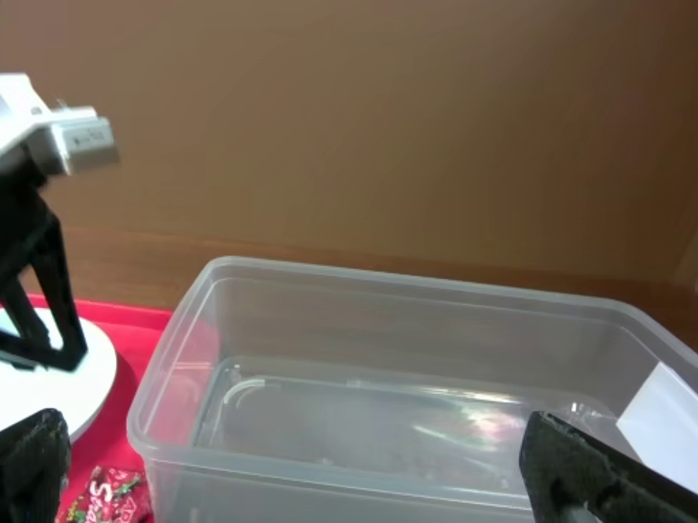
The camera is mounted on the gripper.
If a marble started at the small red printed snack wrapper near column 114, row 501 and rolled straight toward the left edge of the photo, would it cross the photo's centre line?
no
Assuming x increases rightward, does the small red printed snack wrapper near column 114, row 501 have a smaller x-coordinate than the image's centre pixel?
yes
